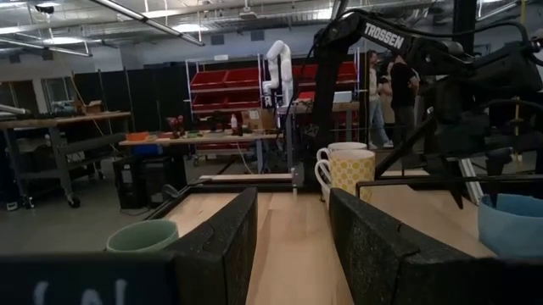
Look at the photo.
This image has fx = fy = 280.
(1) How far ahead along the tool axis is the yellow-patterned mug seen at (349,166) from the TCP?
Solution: 0.365 meters
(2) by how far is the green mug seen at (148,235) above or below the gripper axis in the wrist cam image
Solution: 0.189 meters down
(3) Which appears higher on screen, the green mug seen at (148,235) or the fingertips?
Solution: The fingertips
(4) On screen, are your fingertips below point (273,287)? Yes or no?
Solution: No
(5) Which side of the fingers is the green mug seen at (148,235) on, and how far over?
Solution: 0.192 meters to the left
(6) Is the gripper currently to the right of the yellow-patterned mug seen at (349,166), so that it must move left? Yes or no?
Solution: No
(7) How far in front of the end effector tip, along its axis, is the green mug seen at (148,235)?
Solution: 0.234 meters
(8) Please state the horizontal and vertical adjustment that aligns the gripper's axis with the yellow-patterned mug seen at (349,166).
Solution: 0.127 meters to the right and 0.134 meters down
